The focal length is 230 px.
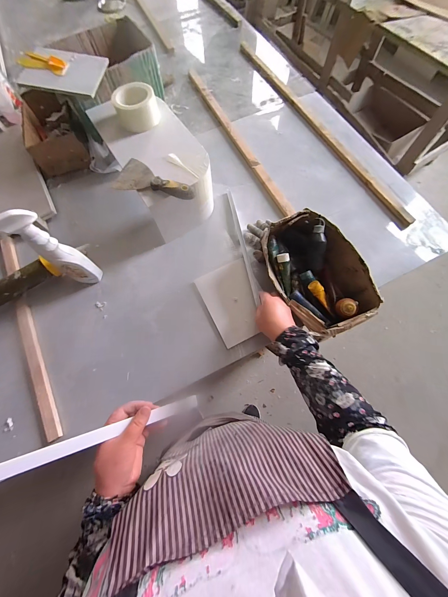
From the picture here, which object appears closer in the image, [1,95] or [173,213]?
[173,213]

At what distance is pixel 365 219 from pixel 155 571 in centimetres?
78.2

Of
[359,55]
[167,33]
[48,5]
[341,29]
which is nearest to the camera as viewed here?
[167,33]

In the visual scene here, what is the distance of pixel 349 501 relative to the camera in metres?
0.227

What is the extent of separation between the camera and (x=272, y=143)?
30.55 inches

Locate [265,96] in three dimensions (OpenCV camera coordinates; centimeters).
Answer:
(15.3, -73.8, 85.6)

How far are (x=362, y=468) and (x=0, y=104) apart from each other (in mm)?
1360

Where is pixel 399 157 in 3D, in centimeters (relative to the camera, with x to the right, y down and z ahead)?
(123.9, -99.4, 164.9)

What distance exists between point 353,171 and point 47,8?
1.614 metres

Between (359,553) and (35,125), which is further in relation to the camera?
(35,125)

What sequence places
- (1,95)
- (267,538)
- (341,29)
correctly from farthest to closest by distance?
(341,29)
(1,95)
(267,538)

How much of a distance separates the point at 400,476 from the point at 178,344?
453 millimetres

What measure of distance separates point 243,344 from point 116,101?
681 mm

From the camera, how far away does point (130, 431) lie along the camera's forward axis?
0.358 metres

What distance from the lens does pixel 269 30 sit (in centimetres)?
177.1

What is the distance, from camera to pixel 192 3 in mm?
1067

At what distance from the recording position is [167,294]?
2.025 ft

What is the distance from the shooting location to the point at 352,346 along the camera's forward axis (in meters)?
1.384

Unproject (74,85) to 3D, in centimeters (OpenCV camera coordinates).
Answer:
(-37.6, -53.9, 59.0)

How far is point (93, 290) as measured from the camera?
0.631 meters

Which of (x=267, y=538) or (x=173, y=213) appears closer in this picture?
(x=267, y=538)

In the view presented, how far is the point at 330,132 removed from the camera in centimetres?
77.2
